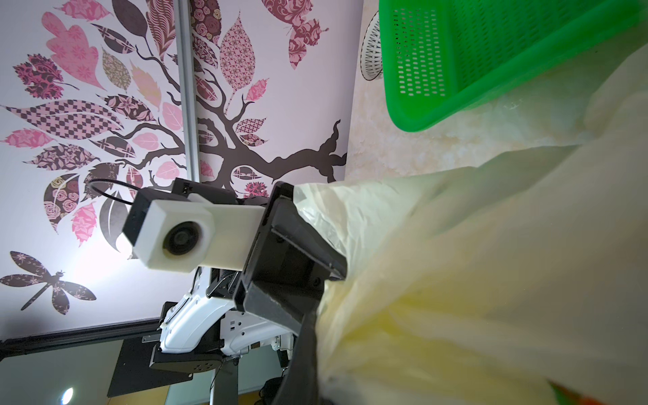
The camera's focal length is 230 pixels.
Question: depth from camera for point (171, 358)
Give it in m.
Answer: 0.398

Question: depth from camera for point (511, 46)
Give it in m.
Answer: 0.262

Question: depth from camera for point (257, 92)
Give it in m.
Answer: 0.627

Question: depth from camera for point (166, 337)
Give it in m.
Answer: 0.391

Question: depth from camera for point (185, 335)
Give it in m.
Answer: 0.383

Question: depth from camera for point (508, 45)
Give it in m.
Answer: 0.266

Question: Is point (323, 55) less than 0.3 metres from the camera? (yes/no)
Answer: No.

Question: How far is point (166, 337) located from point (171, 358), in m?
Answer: 0.040

